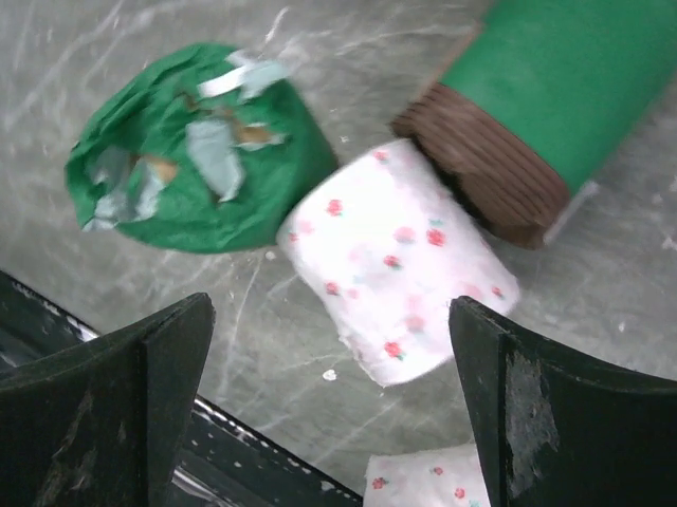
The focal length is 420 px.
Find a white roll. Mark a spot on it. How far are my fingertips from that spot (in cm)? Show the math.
Where the fingertips would meet: at (337, 297), depth ≈ 14.9 cm
White roll: at (382, 242), depth ≈ 21.9 cm
Ahead = object depth − fingertip depth = 21.9 − 14.9 = 7.0 cm
Right of the fingertips ≈ 2.2 cm
Down from the fingertips ≈ -2.1 cm
Distance = √(ahead² + right² + down²) = √(7.0² + 2.2² + (-2.1)²) = 7.6 cm
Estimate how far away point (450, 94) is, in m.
0.221
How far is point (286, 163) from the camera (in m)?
0.219
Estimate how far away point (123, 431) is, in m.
0.087
